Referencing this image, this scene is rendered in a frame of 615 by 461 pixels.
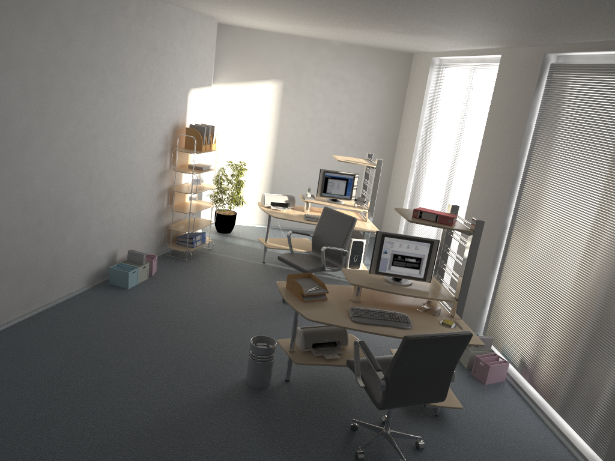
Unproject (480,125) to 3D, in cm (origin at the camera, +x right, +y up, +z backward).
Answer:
(197, 119, -606)

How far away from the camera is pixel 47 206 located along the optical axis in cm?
483

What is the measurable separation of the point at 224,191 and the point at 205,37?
84.8 inches

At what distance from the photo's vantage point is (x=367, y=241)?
7020mm

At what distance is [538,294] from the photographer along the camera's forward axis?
4749 millimetres

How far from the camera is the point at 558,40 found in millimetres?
4342

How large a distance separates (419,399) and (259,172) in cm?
557

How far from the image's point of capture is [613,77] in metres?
4.07

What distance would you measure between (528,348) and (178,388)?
308 centimetres

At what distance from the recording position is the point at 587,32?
146 inches

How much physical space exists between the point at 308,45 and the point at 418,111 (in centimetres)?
191

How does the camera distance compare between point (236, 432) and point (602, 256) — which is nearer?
point (236, 432)

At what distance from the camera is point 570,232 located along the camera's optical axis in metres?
4.40

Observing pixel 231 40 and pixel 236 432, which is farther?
pixel 231 40

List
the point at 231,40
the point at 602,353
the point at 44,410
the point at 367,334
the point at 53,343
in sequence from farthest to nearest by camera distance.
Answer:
the point at 231,40, the point at 367,334, the point at 53,343, the point at 602,353, the point at 44,410

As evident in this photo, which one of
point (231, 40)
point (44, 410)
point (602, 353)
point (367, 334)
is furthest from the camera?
point (231, 40)

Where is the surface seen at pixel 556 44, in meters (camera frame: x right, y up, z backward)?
(2.14, 1.61, -4.59)

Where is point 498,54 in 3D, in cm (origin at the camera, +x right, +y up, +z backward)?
(203, 188, -568)

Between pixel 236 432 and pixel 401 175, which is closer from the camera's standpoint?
pixel 236 432

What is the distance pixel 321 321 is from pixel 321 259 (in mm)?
2093

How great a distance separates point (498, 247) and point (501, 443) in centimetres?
204

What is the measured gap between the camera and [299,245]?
23.2 ft

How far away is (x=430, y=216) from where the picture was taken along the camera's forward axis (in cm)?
420
